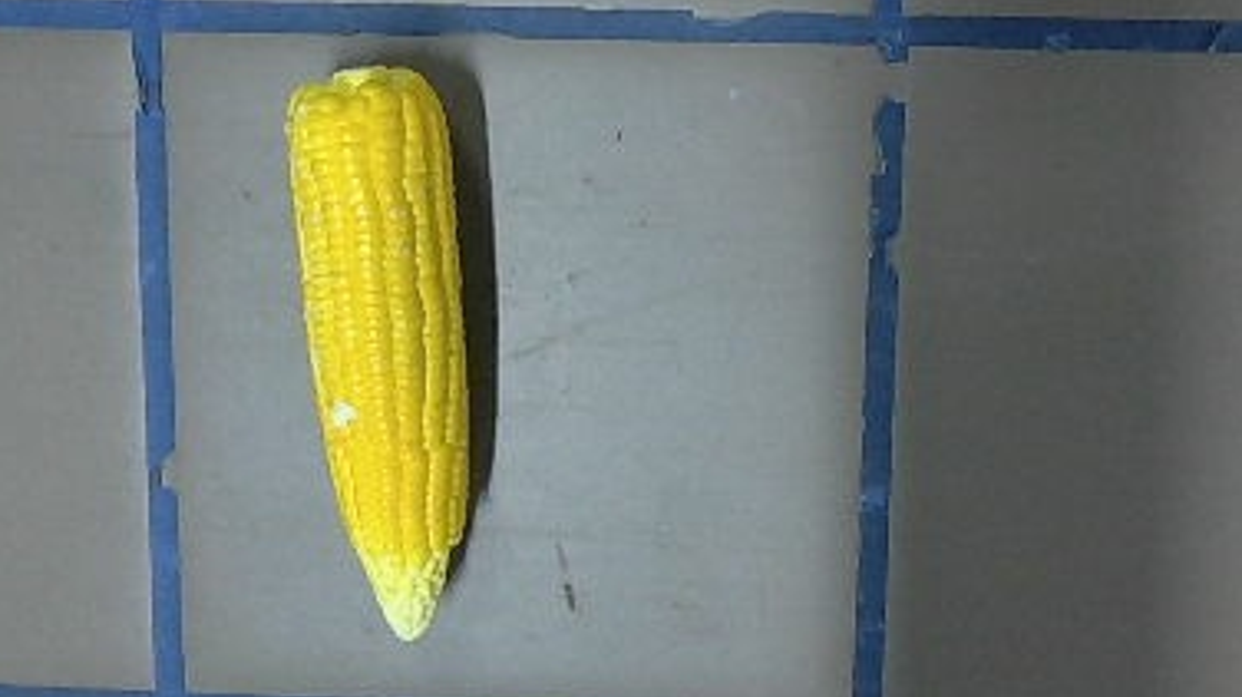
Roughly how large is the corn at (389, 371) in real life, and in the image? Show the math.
Real size ≈ 18.5 cm
Endpoints: (362, 69), (413, 638)
Apparent size = √((413 - 362)² + (638 - 69)²) = 571 px
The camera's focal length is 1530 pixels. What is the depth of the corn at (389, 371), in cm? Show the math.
Distance from the camera = focal length × real size / apparent size = 1530 × 18.5 / 571 = 49.6 cm
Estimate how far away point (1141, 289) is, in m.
0.50
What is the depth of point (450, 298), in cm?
47.8
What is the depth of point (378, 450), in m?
0.47
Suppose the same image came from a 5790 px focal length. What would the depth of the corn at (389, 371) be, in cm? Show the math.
Distance from the camera = focal length × real size / apparent size = 5790 × 18.5 / 571 = 187.6 cm
